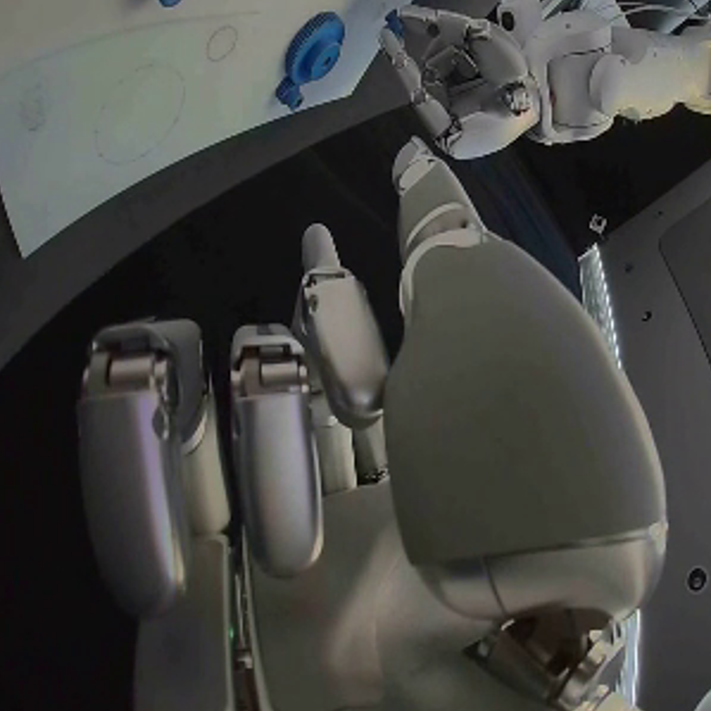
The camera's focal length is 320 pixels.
Prompt: Judging from the image, how far is the surface at 179,98 from the surface at 633,317? Measure in feet.
Response: Estimated: 9ft.

Prompt: Judging from the image, how far is the surface at 548,224 from the surface at 624,345? Measure in feet.
Response: Estimated: 3ft.

Prompt: Judging from the image, how far is the surface at 158,22 from the surface at 621,284? Measure in feet.
Response: Estimated: 9ft.

